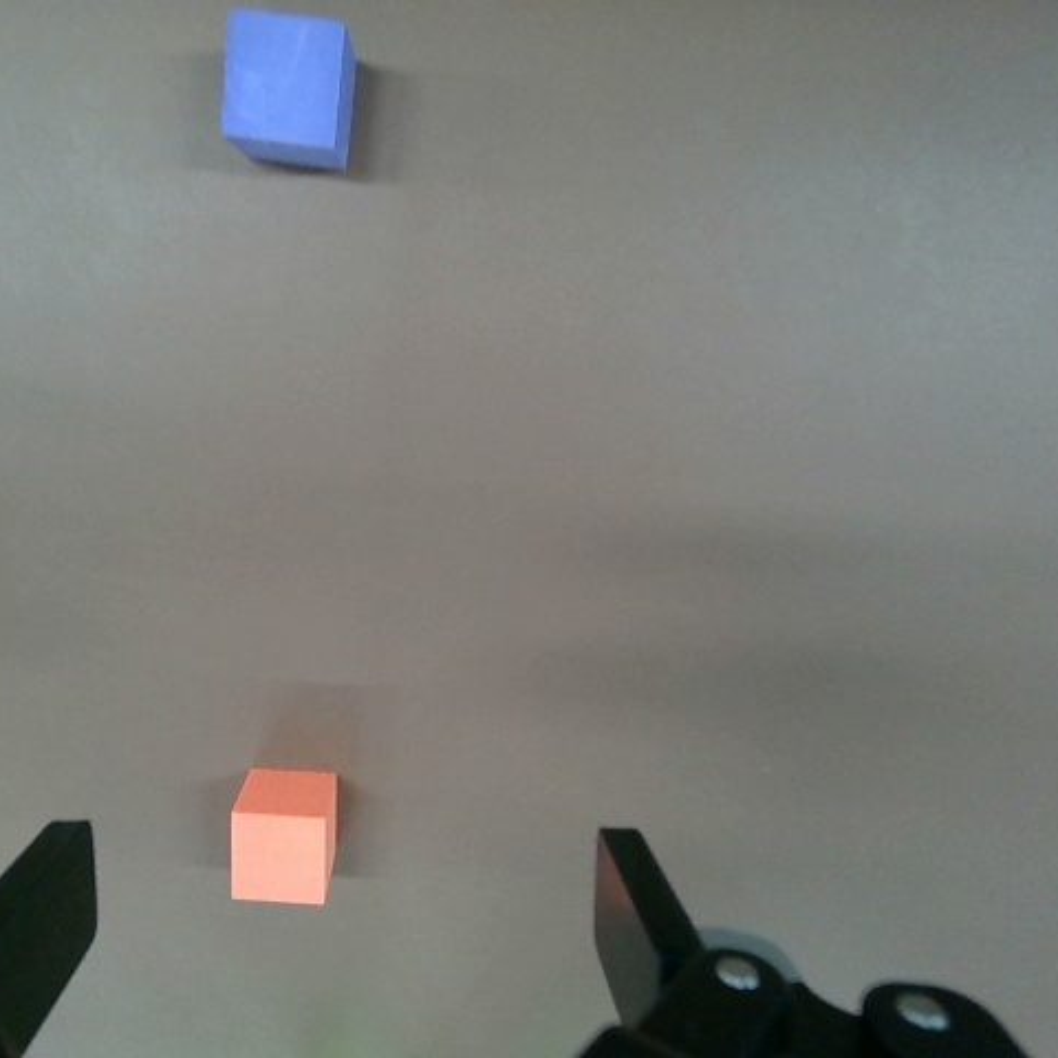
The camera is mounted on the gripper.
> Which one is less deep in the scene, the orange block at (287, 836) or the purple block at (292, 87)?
purple block
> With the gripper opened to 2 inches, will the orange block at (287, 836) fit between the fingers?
No
